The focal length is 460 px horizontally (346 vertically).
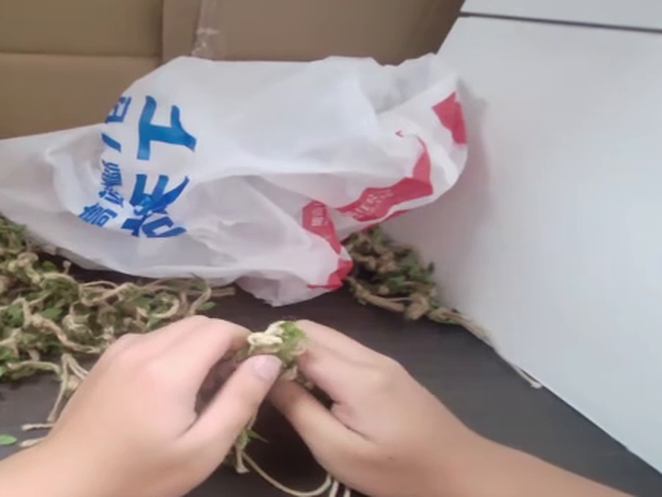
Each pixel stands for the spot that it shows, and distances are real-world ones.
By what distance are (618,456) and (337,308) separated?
19.2 centimetres

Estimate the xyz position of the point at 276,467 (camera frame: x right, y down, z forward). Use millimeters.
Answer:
(-22, 149, 235)

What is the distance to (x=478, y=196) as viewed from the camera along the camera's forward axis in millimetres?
416

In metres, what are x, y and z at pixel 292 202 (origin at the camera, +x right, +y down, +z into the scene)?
(-0.028, -0.043, 0.364)

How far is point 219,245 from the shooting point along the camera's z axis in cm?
34.3

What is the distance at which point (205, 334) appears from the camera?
0.195 m

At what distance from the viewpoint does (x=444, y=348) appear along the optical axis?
393 mm

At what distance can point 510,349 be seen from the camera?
403 mm

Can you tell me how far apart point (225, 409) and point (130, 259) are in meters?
0.196

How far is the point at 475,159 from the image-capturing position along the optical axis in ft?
1.359

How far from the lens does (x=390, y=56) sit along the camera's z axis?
480 millimetres

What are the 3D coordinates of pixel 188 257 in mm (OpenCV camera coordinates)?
(-102, 5, 354)

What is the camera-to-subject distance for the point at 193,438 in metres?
0.172

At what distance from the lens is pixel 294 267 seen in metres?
0.348

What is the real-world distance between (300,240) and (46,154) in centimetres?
18.4
